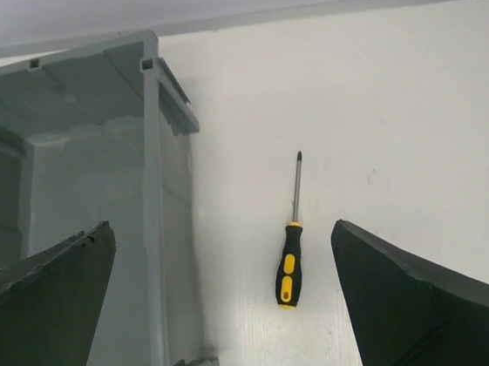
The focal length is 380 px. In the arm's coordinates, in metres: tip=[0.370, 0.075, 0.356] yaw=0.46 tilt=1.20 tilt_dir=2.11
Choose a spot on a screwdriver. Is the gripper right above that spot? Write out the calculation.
Screwdriver: at (288, 263)
Spot straight below the gripper: (280, 273)
Error right in the image ~ 0.011 m
Error up in the image ~ 0.010 m
Image right, in the arm's axes = (cos(yaw), sin(yaw)) = (cos(0.46), sin(0.46)) = (0.896, 0.444)
Image up, in the arm's axes = (-sin(yaw), cos(yaw)) = (-0.444, 0.896)
Move = error right * image right + error up * image up = 0.011 * (0.896, 0.444) + 0.010 * (-0.444, 0.896) = (0.005, 0.014) m
Target = tip + move = (0.370, 0.075) + (0.005, 0.014) = (0.375, 0.089) m
Length of the move = sqrt(0.005**2 + 0.014**2) = 0.015 m
Lined up (within 0.02 m)? 0.015 < 0.02, so yes
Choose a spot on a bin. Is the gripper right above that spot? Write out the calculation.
Bin: at (153, 221)
Spot straight below the gripper: (280, 273)
Error right in the image ~ -0.102 m
Error up in the image ~ 0.037 m
Image right, in the arm's axes = (cos(yaw), sin(yaw)) = (cos(0.46), sin(0.46)) = (0.896, 0.444)
Image up, in the arm's axes = (-sin(yaw), cos(yaw)) = (-0.444, 0.896)
Move = error right * image right + error up * image up = -0.102 * (0.896, 0.444) + 0.037 * (-0.444, 0.896) = (-0.108, -0.012) m
Target = tip + move = (0.370, 0.075) + (-0.108, -0.012) = (0.262, 0.063) m
Length of the move = sqrt((-0.108)**2 + (-0.012)**2) = 0.109 m
Lined up (within 0.02 m)? 0.109 >= 0.02, so no
